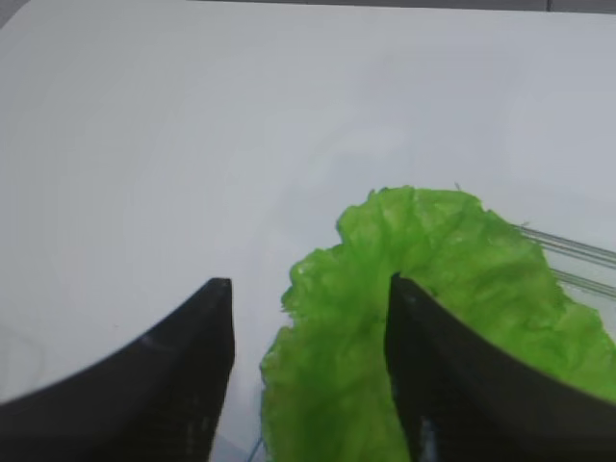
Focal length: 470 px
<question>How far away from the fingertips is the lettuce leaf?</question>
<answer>Approximately 31 mm.</answer>
